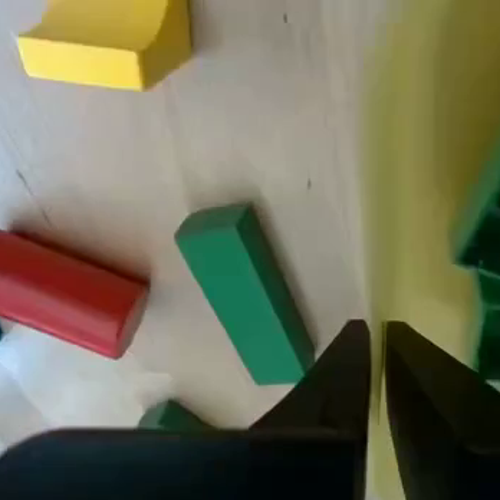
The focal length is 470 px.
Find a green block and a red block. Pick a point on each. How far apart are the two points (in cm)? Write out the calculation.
Green block: at (223, 243), depth ≈ 14.5 cm
Red block: at (25, 282), depth ≈ 15.9 cm
Offset in the image plane ≈ 7.3 cm
Depth offset = 15.9 - 14.5 = 1.4 cm
Straight-line distance = sqrt(offset in the image plane^2 + depth offset^2) = sqrt(7.3^2 + 1.4^2) = 7.4 cm
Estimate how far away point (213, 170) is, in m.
0.15
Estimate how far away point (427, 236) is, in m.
0.15
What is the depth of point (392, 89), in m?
0.12
